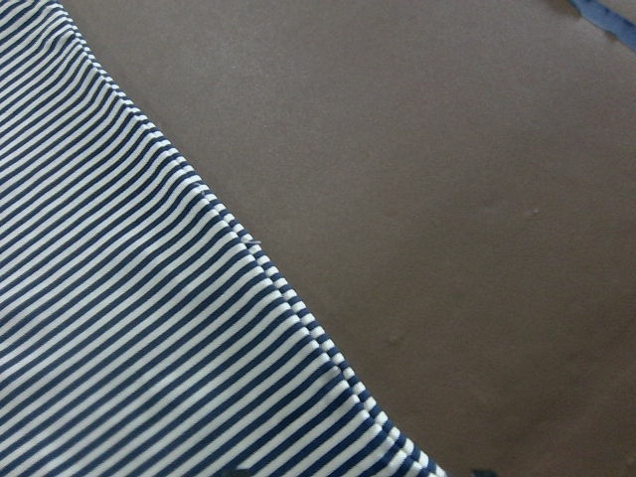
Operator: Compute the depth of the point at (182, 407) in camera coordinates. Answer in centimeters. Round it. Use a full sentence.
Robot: The distance from the camera to the point at (182, 407) is 18 cm.
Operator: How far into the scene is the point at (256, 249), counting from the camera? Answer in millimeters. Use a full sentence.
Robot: Along the camera's viewing axis, the point at (256, 249) is 194 mm out.
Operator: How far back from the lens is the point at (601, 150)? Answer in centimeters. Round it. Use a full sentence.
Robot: The point at (601, 150) has a depth from the camera of 19 cm.
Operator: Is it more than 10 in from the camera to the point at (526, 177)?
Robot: No.
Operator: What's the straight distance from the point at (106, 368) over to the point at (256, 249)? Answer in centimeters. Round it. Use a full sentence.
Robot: The point at (106, 368) and the point at (256, 249) sit about 8 cm from each other.
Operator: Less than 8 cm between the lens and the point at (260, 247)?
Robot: No.
